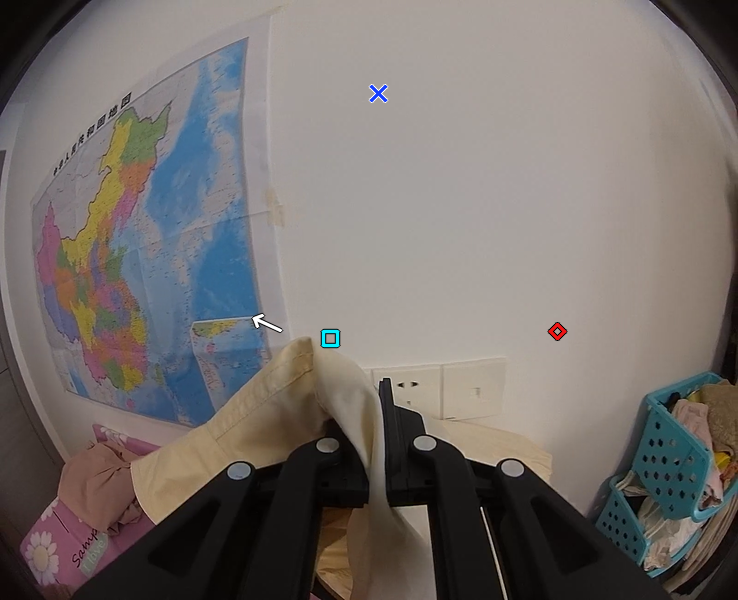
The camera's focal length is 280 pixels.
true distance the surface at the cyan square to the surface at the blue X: 0.291 m.
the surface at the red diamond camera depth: 0.302 m.
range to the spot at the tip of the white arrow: 0.333 m.
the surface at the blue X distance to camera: 0.244 m.
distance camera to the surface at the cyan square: 0.331 m.
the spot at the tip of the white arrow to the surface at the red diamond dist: 0.381 m.
